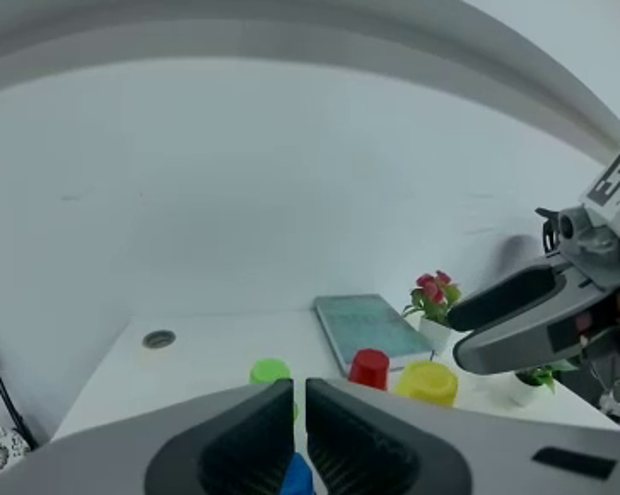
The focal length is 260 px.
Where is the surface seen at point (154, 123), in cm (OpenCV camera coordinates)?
(-31.1, -25.4, 44.5)

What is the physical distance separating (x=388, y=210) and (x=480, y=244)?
0.363 m

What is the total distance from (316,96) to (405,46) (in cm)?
27.8

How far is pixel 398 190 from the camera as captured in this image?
61.0 cm

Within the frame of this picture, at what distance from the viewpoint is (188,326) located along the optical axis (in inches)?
19.99

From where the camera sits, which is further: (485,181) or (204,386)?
(485,181)

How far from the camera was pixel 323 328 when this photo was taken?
54.0cm

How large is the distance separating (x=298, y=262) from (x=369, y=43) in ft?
1.776

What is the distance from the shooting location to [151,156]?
0.458m

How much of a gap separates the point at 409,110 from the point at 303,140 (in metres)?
0.279

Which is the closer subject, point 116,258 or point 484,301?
point 484,301

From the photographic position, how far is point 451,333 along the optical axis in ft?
1.387

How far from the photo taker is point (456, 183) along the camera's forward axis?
650 mm

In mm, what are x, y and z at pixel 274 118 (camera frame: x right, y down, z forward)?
(-73, -269, 503)

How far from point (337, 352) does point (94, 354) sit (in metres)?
0.608

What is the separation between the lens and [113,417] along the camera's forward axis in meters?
0.257

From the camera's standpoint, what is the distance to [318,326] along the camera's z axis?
54.8 cm

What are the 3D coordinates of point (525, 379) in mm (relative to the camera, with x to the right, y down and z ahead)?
(333, 199, 303)

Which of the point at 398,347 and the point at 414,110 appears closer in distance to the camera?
the point at 398,347

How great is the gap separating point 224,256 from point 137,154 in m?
0.284

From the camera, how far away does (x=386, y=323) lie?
0.507 meters

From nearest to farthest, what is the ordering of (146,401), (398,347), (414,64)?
(146,401) < (398,347) < (414,64)

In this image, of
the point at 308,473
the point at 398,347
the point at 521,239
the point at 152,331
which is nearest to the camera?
the point at 308,473
